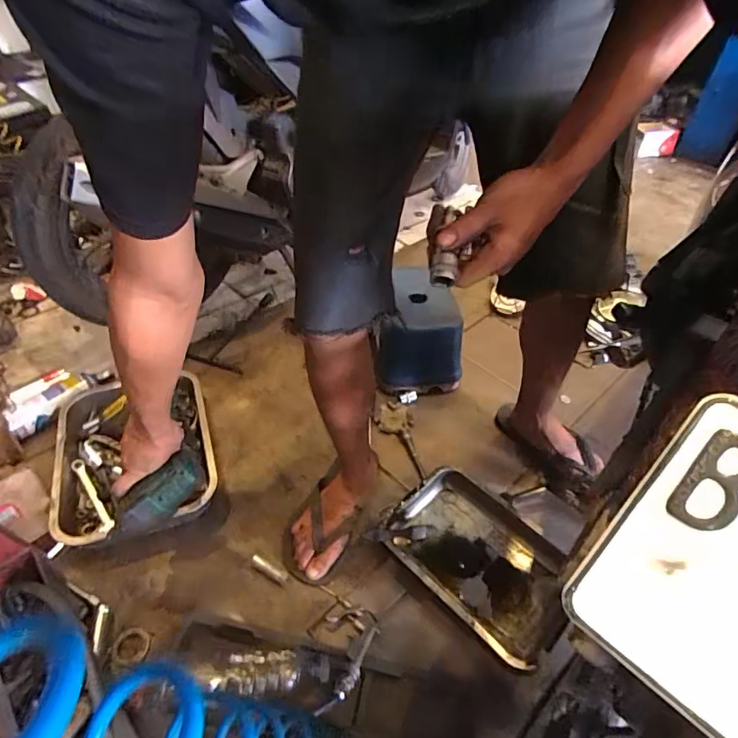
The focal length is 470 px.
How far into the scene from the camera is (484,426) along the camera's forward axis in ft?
3.559

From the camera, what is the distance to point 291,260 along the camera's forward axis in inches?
55.05

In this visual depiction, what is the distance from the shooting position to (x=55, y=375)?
3.553 ft

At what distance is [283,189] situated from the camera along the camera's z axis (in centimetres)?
115.7

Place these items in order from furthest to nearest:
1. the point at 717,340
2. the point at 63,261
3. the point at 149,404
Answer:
the point at 63,261, the point at 149,404, the point at 717,340

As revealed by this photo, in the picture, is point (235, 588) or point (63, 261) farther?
point (63, 261)

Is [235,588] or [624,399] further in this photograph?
[624,399]

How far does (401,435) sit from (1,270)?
1.394 meters

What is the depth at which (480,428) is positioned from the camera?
1085 millimetres

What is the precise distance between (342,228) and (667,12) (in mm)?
314

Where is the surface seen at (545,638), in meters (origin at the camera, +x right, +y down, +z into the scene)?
(0.273, 0.418, 0.731)

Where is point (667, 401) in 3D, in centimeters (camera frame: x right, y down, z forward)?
(26.9, 3.0, 42.6)

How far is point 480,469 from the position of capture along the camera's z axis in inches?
39.48

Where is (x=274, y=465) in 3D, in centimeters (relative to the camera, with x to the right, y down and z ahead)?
(-19.5, 19.9, 96.8)

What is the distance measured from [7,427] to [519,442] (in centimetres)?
102.0

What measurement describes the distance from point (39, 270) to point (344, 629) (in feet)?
2.922

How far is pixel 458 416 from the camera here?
111.4 centimetres

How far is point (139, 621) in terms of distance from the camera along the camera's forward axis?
73.6 centimetres

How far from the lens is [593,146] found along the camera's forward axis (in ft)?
1.281

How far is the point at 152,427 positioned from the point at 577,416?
1.008m

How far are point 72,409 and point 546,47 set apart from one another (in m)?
1.020

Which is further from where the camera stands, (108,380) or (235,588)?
(108,380)

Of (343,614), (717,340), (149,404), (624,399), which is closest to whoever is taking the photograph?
(717,340)
